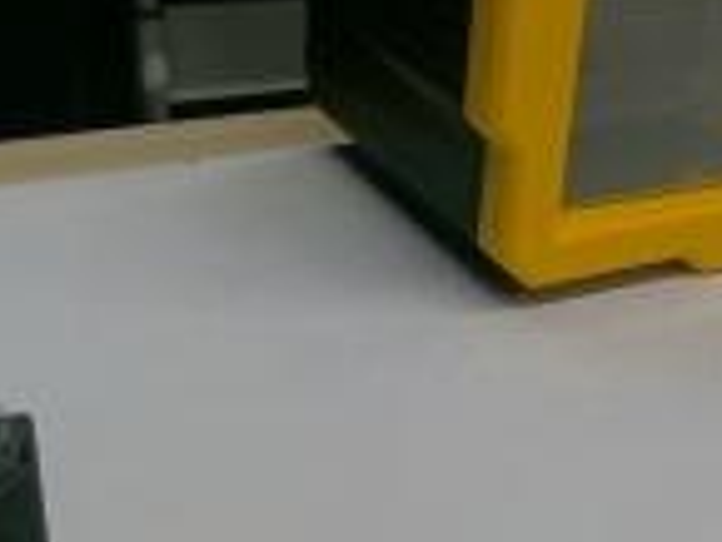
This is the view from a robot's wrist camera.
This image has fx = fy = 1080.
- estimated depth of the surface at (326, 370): 30 centimetres
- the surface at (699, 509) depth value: 25 centimetres
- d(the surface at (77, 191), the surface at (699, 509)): 25 centimetres
